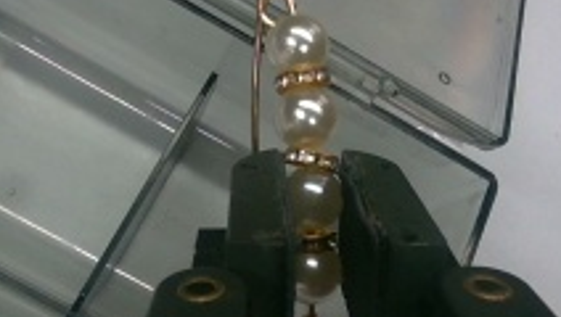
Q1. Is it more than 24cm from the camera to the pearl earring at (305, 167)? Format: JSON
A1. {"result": false}

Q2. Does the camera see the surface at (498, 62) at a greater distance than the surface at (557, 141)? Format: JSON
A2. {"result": false}

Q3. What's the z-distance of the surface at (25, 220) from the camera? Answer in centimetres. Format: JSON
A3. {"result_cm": 13}

